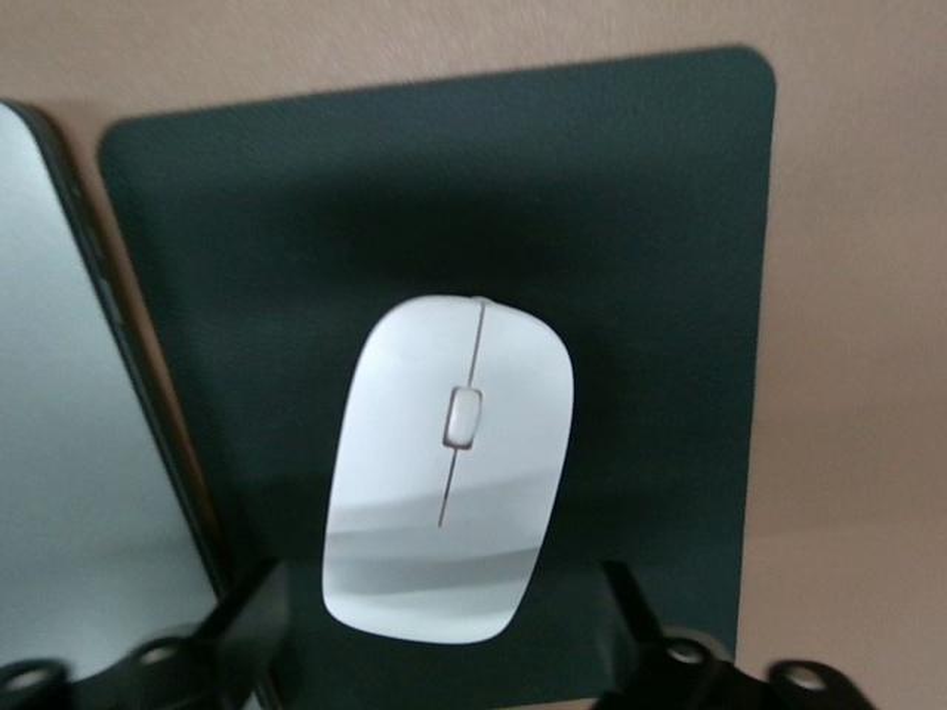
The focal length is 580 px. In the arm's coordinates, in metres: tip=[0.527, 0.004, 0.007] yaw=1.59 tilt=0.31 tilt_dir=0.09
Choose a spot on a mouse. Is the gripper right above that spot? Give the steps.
Mouse: at (449, 466)
Where the gripper would land: (442, 578)
Error right in the picture ≈ 0.004 m
Error up in the picture ≈ 0.039 m
Picture right, in the arm's axes = (cos(yaw), sin(yaw)) = (cos(1.59), sin(1.59)) = (-0.019, 1.000)
Picture up, in the arm's axes = (-sin(yaw), cos(yaw)) = (-1.000, -0.019)
Move = error right * picture right + error up * picture up = 0.004 * (-0.019, 1.000) + 0.039 * (-1.000, -0.019) = (-0.039, 0.003) m
Target = tip + move = (0.527, 0.004) + (-0.039, 0.003) = (0.488, 0.007) m
Distance to move = sqrt((-0.039)^2 + 0.003^2) = 0.039 m
Lined up (within 0.02 m)? 0.039 >= 0.02, so no
